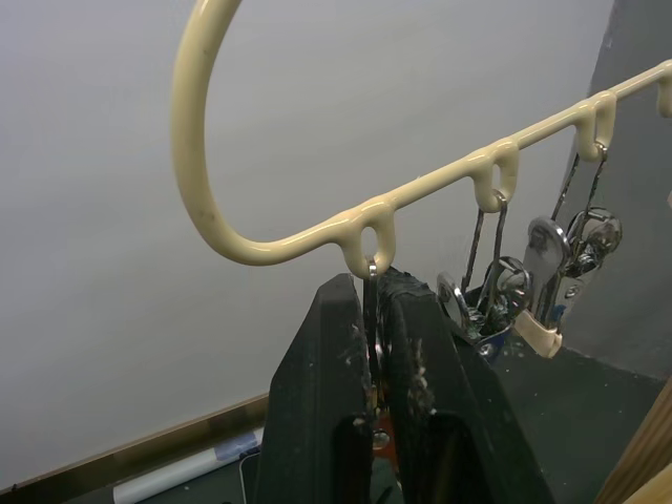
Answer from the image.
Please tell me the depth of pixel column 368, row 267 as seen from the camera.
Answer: around 9.1 centimeters
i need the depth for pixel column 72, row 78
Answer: around 52.1 centimeters
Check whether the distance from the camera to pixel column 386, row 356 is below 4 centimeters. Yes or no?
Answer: no
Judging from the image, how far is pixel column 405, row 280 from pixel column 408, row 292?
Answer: around 0.6 centimeters
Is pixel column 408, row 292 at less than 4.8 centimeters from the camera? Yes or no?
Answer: no
